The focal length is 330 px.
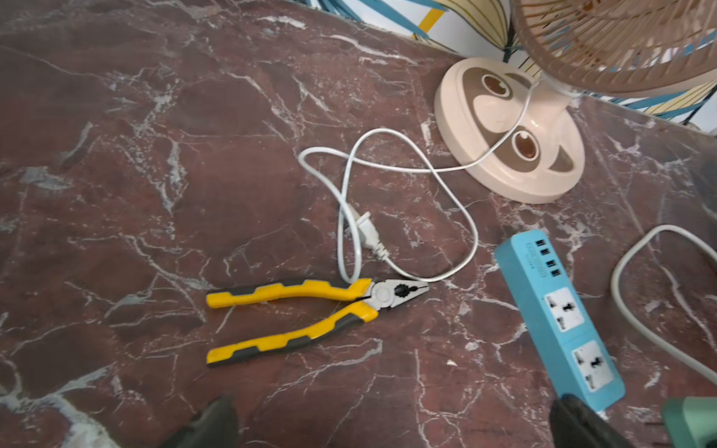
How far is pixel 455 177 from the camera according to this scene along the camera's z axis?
1.225 feet

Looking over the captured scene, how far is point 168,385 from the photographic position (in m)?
0.233

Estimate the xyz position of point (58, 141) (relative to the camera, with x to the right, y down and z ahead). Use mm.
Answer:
(-238, -62, 290)

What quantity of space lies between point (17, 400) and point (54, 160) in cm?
16.3

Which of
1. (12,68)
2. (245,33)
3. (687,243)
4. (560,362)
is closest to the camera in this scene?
(560,362)

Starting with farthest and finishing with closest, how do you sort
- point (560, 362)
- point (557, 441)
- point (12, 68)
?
point (12, 68) → point (560, 362) → point (557, 441)

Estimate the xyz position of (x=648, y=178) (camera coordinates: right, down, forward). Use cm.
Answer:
(45.7, -6.7, 46.7)

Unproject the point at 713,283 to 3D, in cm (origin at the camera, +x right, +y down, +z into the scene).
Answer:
(49.1, 7.8, 40.1)

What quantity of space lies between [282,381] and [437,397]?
0.406ft

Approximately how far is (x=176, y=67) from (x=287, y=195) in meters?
0.171

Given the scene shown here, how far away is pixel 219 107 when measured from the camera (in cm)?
34.0

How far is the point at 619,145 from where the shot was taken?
0.485 metres

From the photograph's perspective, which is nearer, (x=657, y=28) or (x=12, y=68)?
(x=657, y=28)

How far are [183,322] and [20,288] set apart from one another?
0.100m

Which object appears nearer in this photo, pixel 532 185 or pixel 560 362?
pixel 560 362

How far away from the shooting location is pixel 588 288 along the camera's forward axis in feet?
1.141

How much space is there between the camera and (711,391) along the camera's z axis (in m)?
0.326

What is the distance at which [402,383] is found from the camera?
0.264 m

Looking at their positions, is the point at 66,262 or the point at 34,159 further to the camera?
the point at 34,159

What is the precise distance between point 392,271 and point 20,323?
257 mm

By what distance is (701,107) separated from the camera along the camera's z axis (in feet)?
1.874

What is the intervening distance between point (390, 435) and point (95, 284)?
9.26 inches

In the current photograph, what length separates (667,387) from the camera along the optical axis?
1.036 feet
